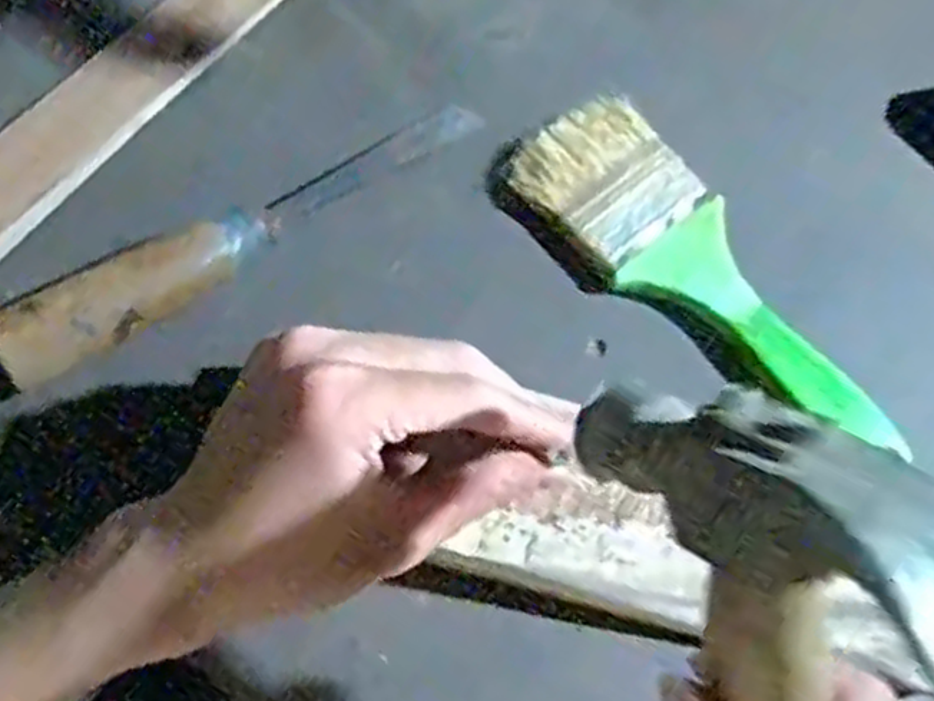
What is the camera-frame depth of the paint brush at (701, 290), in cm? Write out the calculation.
Edges: (573, 107), (909, 461)
Real span parallel to the image plane ≈ 19.7 cm
Apparent span = √((909 - 573)² + (461 - 107)²) = 488 px
Focal length ≈ 960 px
Depth = focal length · real span / apparent span = 960 · 19.7 / 488 = 38.8 cm
